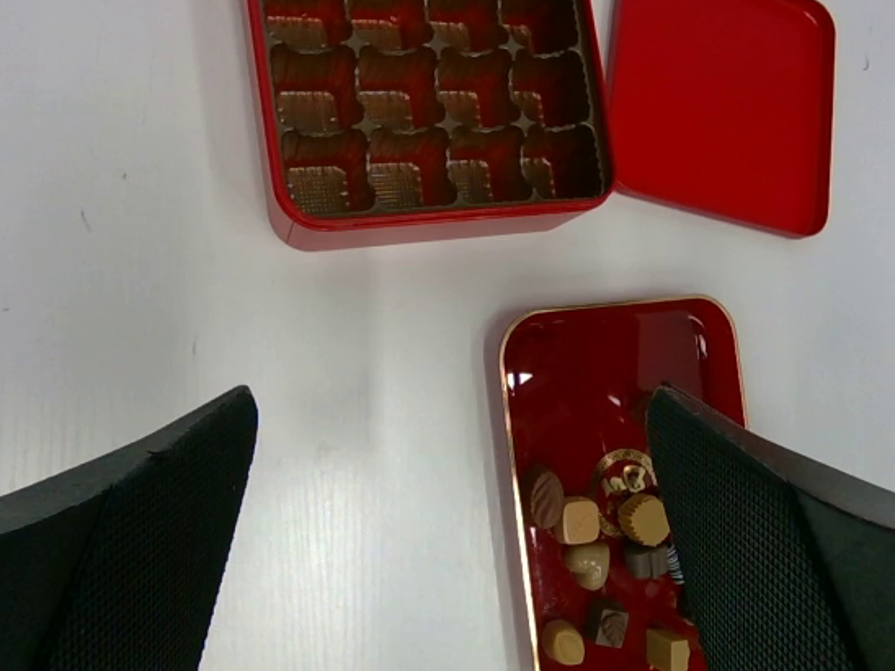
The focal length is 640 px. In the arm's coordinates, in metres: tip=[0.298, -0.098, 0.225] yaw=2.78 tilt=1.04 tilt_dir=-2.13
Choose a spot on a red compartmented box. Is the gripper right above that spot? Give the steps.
Red compartmented box: at (466, 43)
Spot straight below the gripper: (330, 412)
Offset right in the image: about 0.069 m
Offset up in the image: about 0.216 m
Image right, in the arm's axes = (cos(yaw), sin(yaw)) = (cos(2.78), sin(2.78)) = (-0.935, 0.354)
Image up, in the arm's axes = (-sin(yaw), cos(yaw)) = (-0.354, -0.935)
Move = offset right * image right + offset up * image up = 0.069 * (-0.935, 0.354) + 0.216 * (-0.354, -0.935) = (-0.141, -0.178) m
Goal = tip + move = (0.298, -0.098) + (-0.141, -0.178) = (0.157, -0.276) m
Distance to move = sqrt((-0.141)^2 + (-0.178)^2) = 0.227 m
Lined up (within 0.02 m)? 0.227 >= 0.02, so no
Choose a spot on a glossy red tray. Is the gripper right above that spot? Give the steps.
Glossy red tray: at (582, 369)
Spot straight below the gripper: (330, 412)
Offset right in the image: about 0.151 m
Offset up in the image: about 0.026 m
Image right, in the arm's axes = (cos(yaw), sin(yaw)) = (cos(2.78), sin(2.78)) = (-0.935, 0.354)
Image up, in the arm's axes = (-sin(yaw), cos(yaw)) = (-0.354, -0.935)
Move = offset right * image right + offset up * image up = 0.151 * (-0.935, 0.354) + 0.026 * (-0.354, -0.935) = (-0.150, 0.029) m
Goal = tip + move = (0.298, -0.098) + (-0.150, 0.029) = (0.148, -0.069) m
Distance to move = sqrt((-0.150)^2 + 0.029^2) = 0.153 m
Lined up (within 0.02 m)? 0.153 >= 0.02, so no
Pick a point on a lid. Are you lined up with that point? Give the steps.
Lid: at (722, 59)
Spot straight below the gripper: (330, 412)
Offset right in the image: about 0.265 m
Offset up in the image: about 0.249 m
Image right, in the arm's axes = (cos(yaw), sin(yaw)) = (cos(2.78), sin(2.78)) = (-0.935, 0.354)
Image up, in the arm's axes = (-sin(yaw), cos(yaw)) = (-0.354, -0.935)
Move = offset right * image right + offset up * image up = 0.265 * (-0.935, 0.354) + 0.249 * (-0.354, -0.935) = (-0.336, -0.139) m
Goal = tip + move = (0.298, -0.098) + (-0.336, -0.139) = (-0.038, -0.237) m
Distance to move = sqrt((-0.336)^2 + (-0.139)^2) = 0.364 m
Lined up (within 0.02 m)? 0.364 >= 0.02, so no
